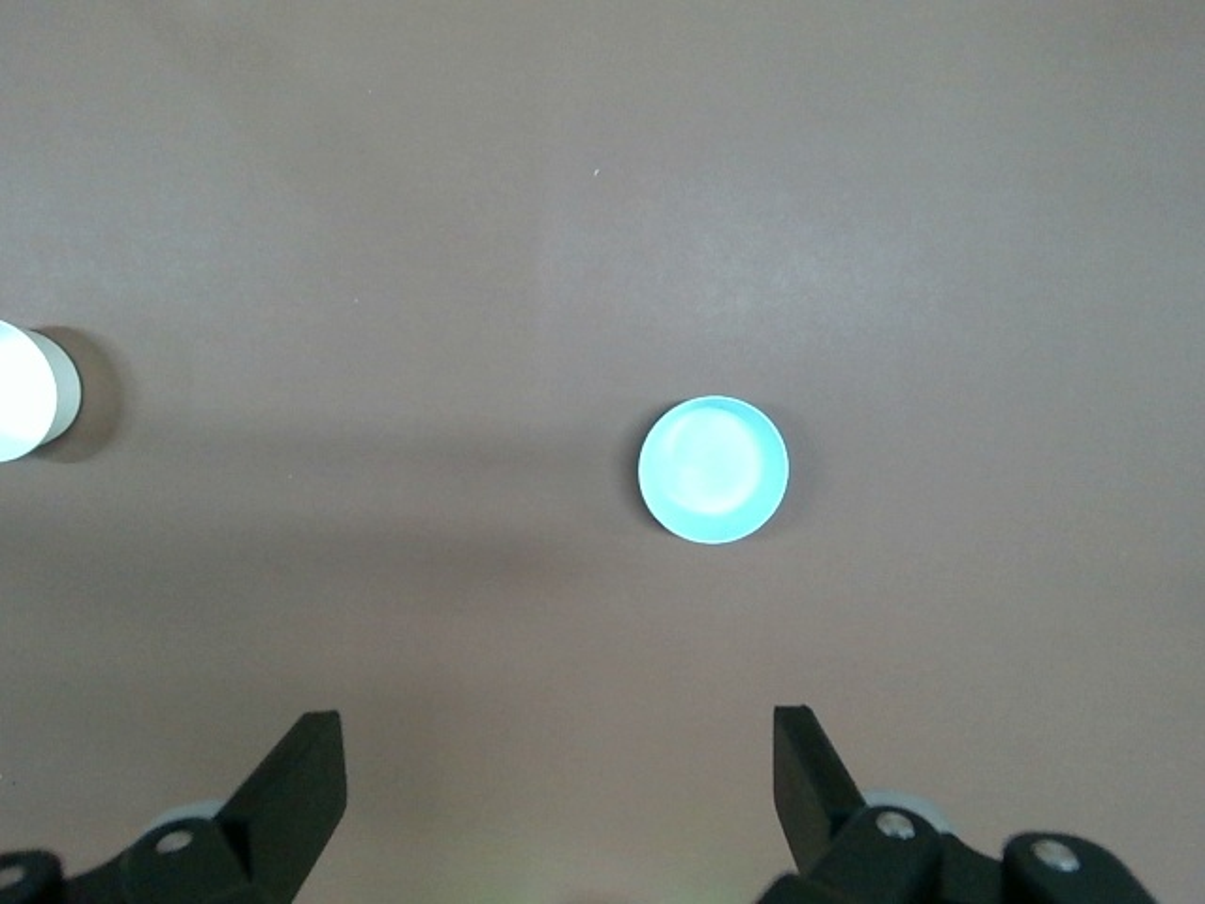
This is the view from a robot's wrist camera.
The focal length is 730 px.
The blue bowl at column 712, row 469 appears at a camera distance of 62.7 cm.
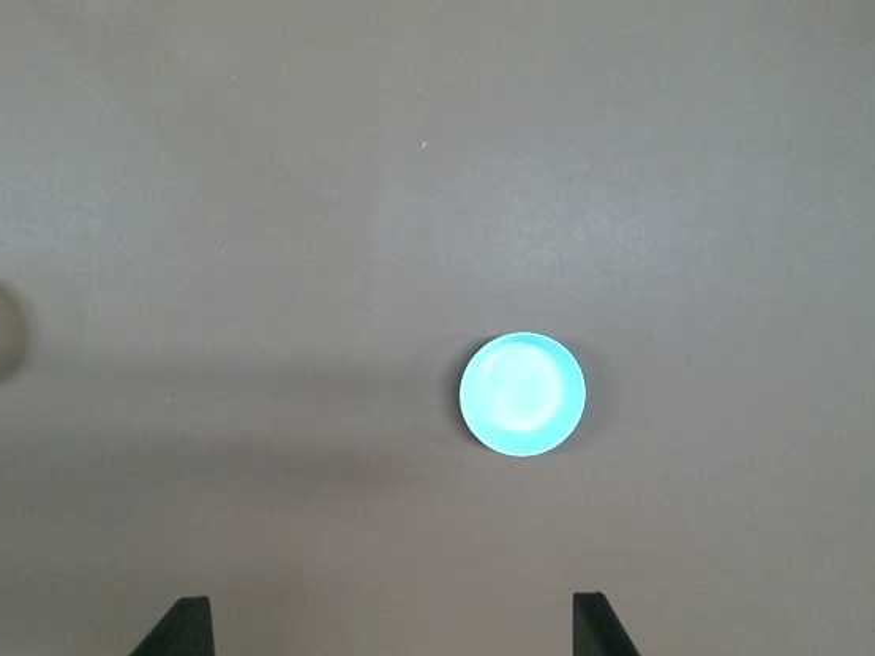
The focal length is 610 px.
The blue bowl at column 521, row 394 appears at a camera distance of 62.7 cm.
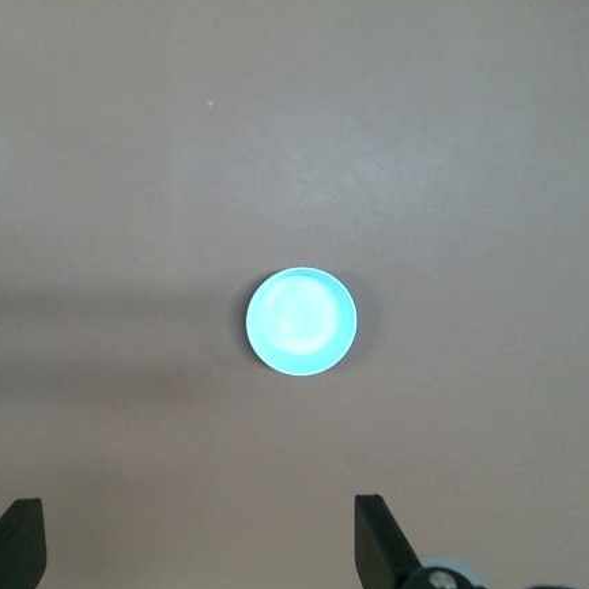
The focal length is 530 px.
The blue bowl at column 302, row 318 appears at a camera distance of 61.5 cm.
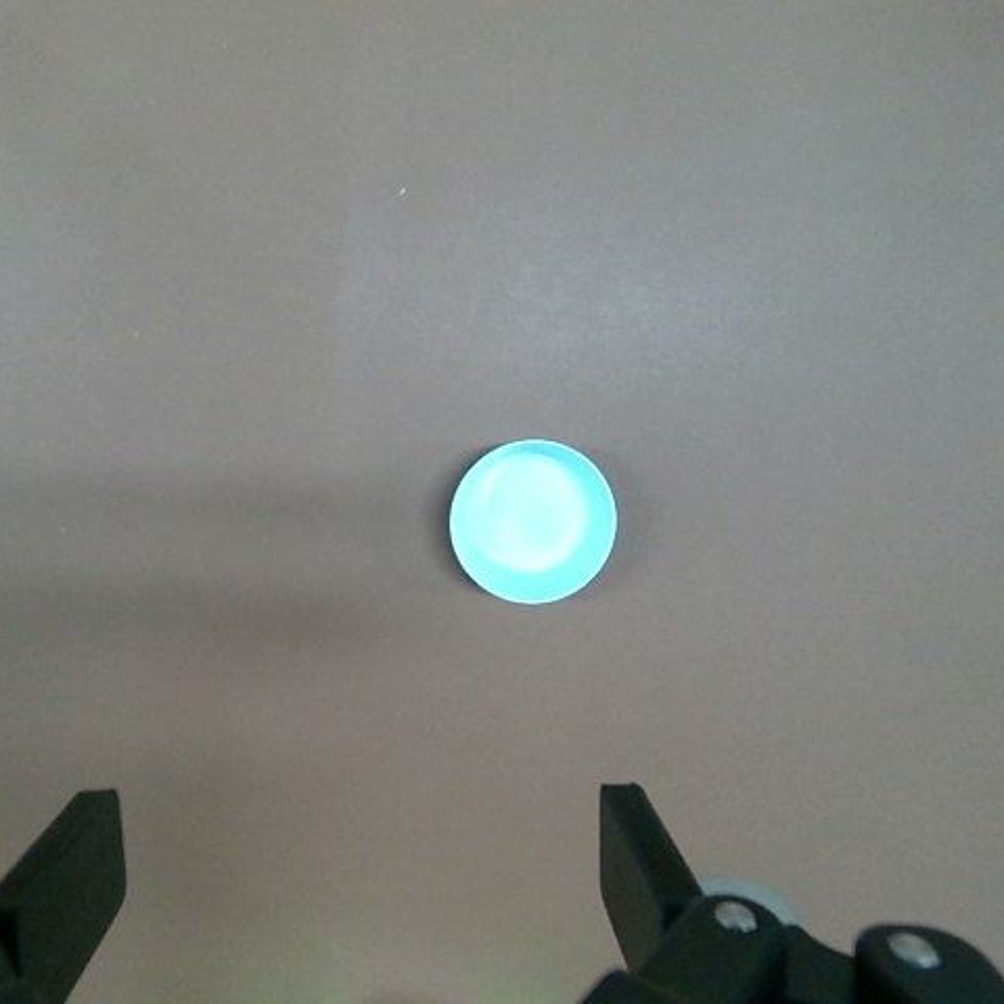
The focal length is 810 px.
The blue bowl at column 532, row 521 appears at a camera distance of 62.7 cm.
